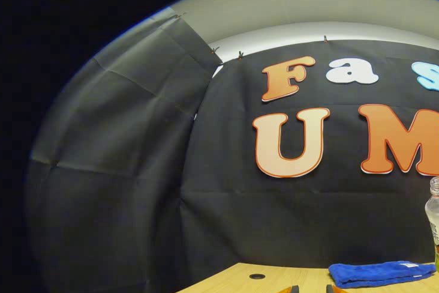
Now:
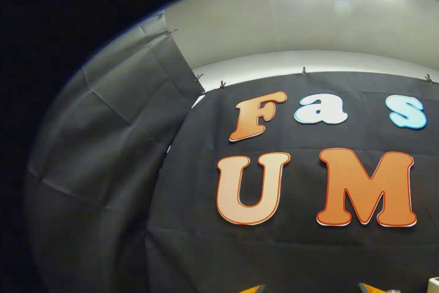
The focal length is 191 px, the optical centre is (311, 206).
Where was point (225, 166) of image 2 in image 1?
[261, 124]
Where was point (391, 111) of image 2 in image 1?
[418, 75]
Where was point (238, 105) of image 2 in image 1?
[265, 70]
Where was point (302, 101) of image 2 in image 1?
[331, 64]
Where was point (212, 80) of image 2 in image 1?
[227, 52]
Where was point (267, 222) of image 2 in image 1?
[311, 173]
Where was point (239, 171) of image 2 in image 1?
[277, 127]
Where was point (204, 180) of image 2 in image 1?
[238, 141]
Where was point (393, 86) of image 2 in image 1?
[415, 54]
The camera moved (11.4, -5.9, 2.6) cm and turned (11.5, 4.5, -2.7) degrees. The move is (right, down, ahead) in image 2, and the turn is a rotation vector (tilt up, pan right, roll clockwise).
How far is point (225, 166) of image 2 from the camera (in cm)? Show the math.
Same point in image 1: (261, 124)
Lens distortion: too large to triangulate
Depth ~ 73.8 cm
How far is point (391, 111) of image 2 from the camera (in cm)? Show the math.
Same point in image 1: (418, 75)
Lens distortion: too large to triangulate
Depth ~ 77.6 cm
